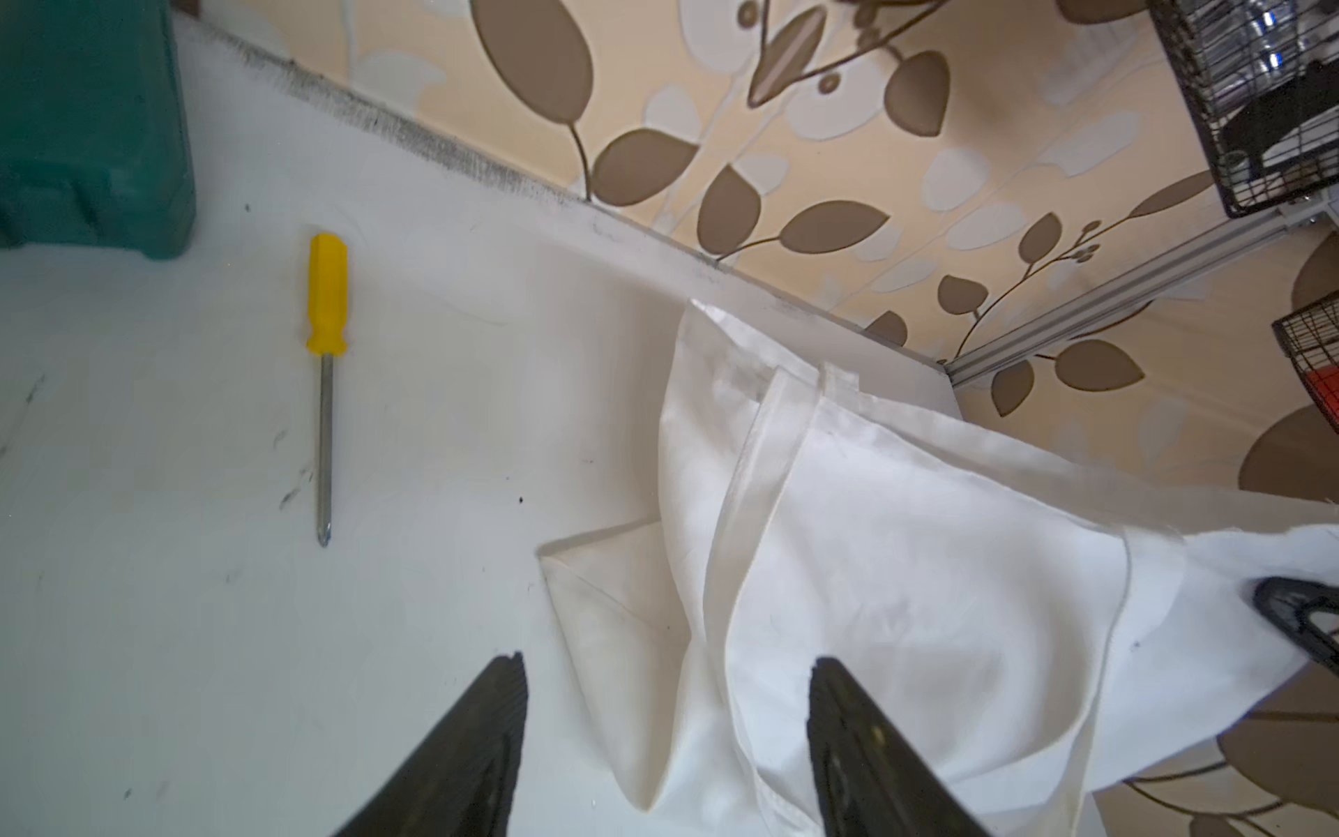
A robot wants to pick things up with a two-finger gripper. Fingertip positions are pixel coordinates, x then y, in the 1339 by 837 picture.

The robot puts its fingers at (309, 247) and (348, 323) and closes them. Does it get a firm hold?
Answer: No

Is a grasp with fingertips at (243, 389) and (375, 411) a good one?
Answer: No

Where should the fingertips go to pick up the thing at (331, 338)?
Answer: [[282, 315], [368, 324]]

